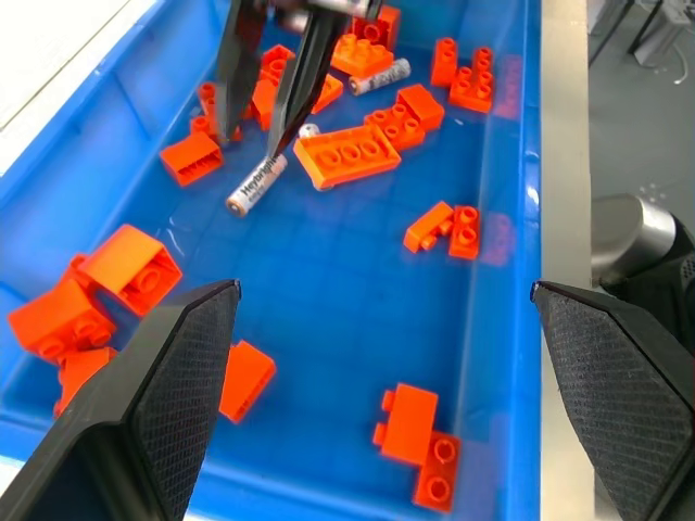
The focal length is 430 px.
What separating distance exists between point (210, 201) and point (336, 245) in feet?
0.264

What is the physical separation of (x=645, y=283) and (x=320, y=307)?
0.325m

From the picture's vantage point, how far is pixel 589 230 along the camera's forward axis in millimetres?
256

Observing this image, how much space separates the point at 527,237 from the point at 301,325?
0.116 m

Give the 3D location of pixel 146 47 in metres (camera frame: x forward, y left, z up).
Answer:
(0.247, 0.118, 0.126)

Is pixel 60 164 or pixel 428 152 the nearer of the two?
pixel 60 164

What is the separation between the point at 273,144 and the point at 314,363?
114mm

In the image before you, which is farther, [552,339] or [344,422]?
[344,422]

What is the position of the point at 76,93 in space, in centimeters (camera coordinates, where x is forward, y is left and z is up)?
(21.2, 13.7, 8.5)

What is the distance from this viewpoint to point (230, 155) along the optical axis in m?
0.272

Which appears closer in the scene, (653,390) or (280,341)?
(653,390)

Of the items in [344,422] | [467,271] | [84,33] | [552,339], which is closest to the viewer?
[552,339]

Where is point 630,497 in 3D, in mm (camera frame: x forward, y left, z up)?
(67, -45, -38)

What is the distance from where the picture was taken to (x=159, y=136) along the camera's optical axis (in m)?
0.271

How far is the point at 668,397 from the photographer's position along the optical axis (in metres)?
0.061

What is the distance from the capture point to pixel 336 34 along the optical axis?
0.211 m

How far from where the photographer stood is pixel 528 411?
14.1 centimetres

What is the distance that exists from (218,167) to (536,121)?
184mm

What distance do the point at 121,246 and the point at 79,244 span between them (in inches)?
1.37

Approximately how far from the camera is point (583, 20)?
378 mm

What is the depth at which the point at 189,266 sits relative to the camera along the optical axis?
233mm

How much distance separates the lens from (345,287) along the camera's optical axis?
0.234m

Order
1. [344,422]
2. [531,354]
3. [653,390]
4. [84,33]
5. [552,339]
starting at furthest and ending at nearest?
[84,33] > [344,422] > [531,354] > [552,339] > [653,390]
